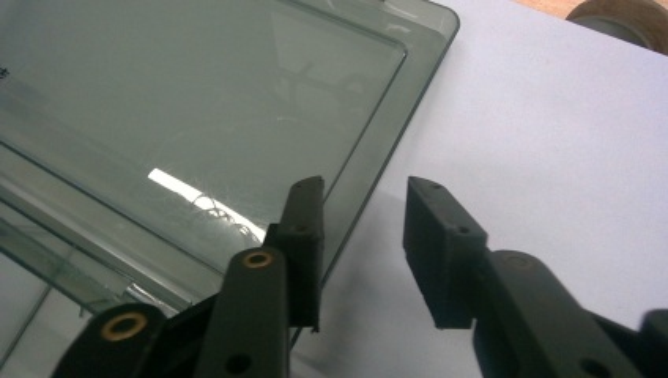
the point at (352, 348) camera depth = 122 mm
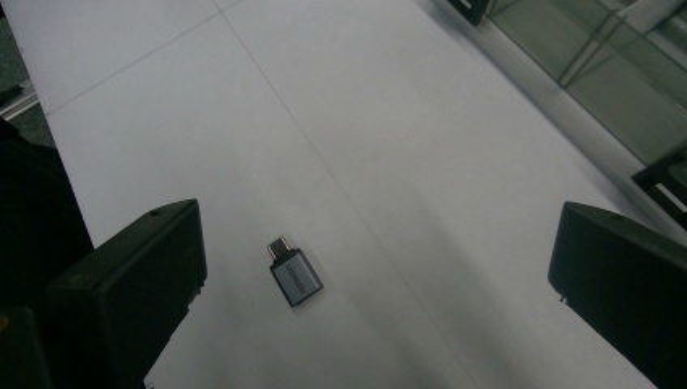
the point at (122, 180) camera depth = 167 mm
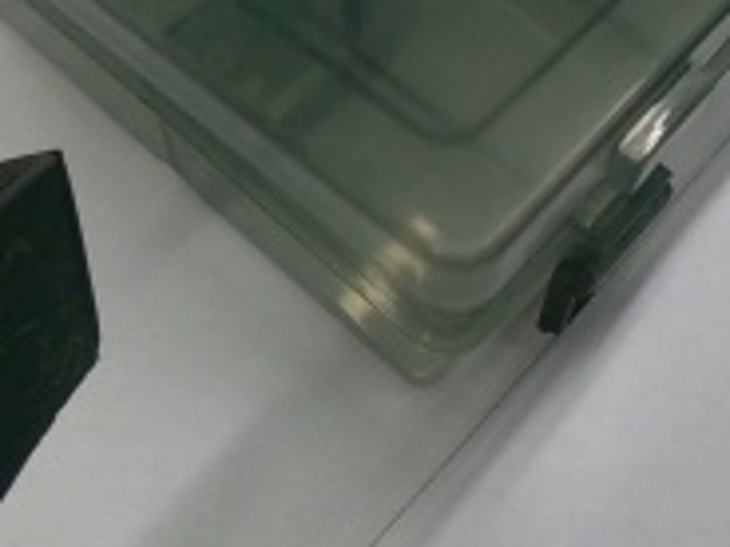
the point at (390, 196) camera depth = 122 mm
